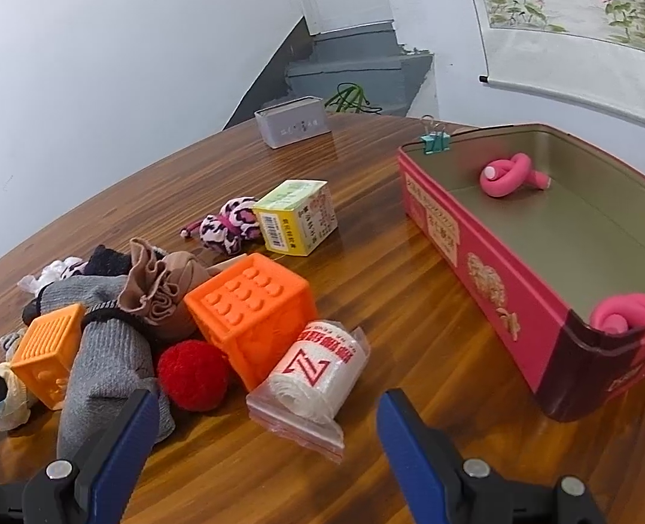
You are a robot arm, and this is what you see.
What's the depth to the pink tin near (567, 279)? 212 mm
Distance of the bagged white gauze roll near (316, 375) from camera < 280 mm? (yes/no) yes
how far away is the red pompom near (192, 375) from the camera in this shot 173 mm
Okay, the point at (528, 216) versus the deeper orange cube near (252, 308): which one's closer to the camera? the deeper orange cube near (252, 308)
